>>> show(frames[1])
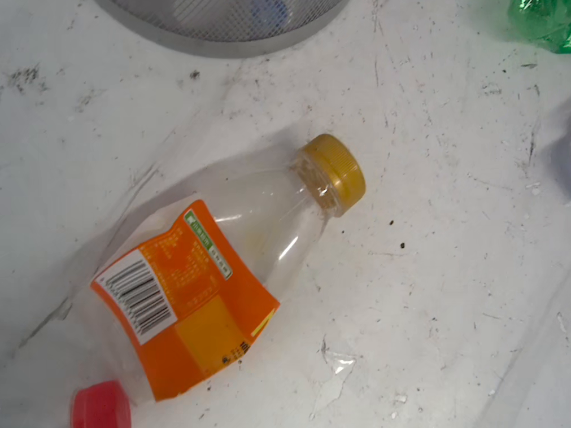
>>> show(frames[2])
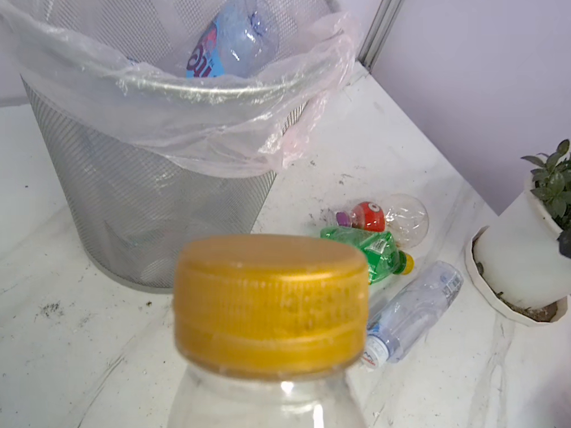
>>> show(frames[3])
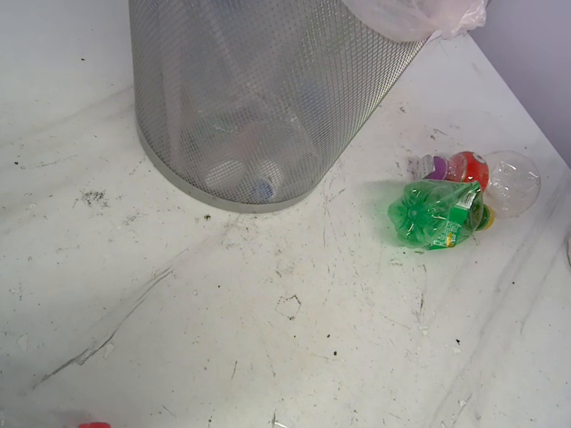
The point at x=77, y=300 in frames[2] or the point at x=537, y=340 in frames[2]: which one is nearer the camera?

the point at x=77, y=300 in frames[2]

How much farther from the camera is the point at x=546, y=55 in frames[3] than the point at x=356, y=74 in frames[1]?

45.3 cm

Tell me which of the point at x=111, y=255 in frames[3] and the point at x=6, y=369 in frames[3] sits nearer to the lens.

the point at x=6, y=369 in frames[3]

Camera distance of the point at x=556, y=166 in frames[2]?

49.2 cm

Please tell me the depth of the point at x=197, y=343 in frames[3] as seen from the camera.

29.3 cm

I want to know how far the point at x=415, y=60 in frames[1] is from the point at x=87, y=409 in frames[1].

27.3 cm

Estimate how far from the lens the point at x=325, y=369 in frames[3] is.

31.7 cm

